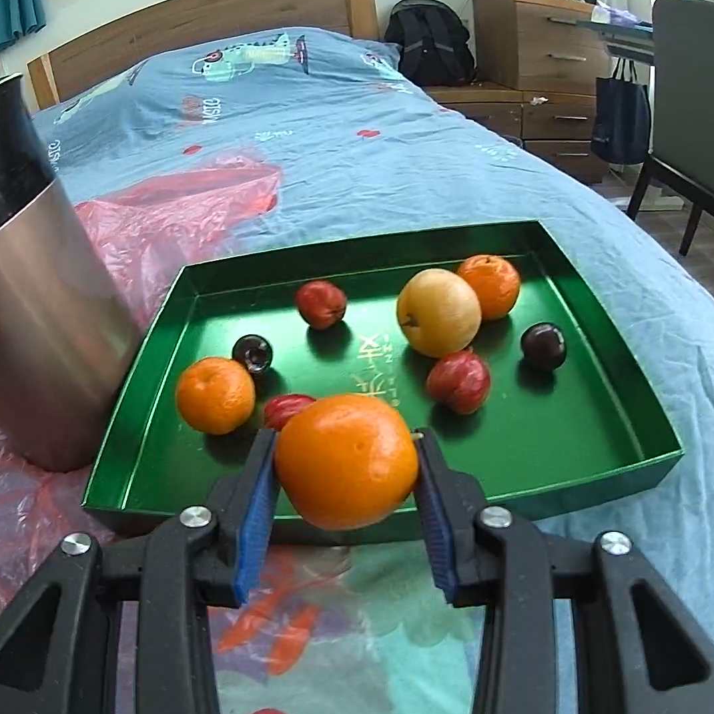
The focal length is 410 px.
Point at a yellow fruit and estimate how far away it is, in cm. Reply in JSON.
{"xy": [440, 313], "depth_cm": 22.2}
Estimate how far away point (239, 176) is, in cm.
53.7
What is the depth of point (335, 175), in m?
0.496
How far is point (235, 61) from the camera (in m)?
1.047
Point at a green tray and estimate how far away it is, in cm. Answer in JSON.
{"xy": [584, 437], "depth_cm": 19.0}
